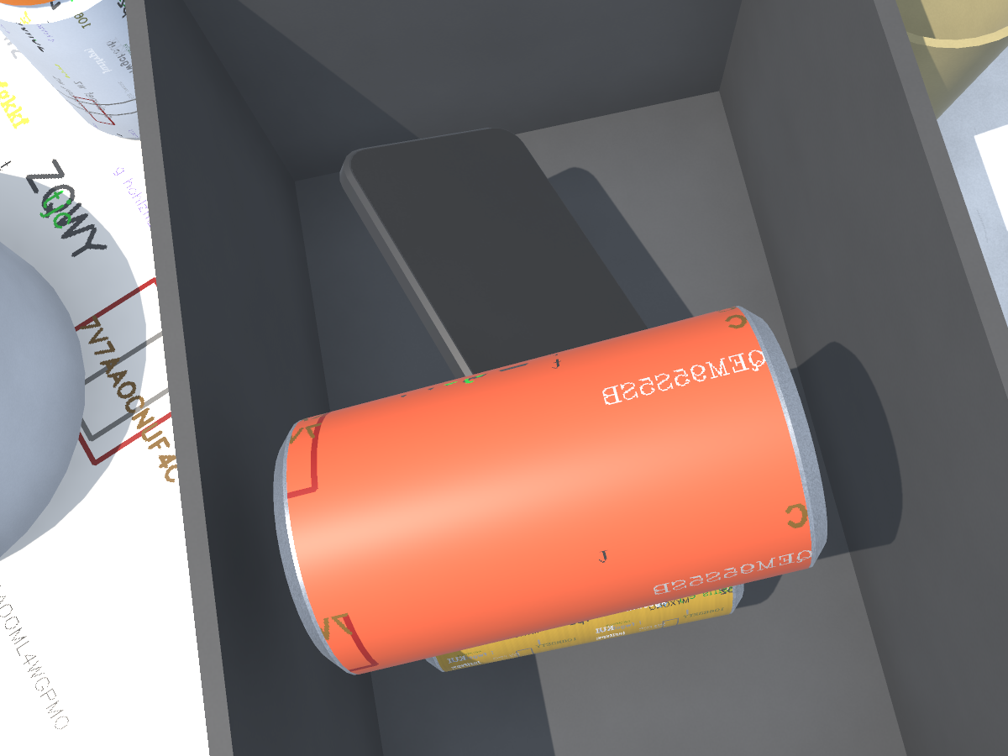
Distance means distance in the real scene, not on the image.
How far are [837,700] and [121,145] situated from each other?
38.1 cm

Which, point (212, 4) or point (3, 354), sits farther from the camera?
point (3, 354)

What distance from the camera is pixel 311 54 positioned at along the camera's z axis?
363 millimetres

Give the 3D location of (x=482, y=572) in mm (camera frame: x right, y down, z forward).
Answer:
(-5, 43, 228)

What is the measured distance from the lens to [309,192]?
44.7 centimetres

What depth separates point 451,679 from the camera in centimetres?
39.1

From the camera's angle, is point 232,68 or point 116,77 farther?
point 116,77

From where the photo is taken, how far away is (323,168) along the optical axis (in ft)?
1.45

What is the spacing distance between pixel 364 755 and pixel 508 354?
153 mm

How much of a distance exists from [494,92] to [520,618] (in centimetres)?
24.3

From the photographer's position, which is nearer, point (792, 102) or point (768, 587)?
point (792, 102)

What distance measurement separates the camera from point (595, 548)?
0.23 m

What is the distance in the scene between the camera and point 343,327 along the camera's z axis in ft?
1.41

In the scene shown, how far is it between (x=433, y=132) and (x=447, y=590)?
0.829 ft

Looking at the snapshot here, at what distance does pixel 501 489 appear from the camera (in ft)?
0.74

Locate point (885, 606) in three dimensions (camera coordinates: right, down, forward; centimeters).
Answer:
(13.5, 8.1, 36.1)

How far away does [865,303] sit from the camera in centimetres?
31.8
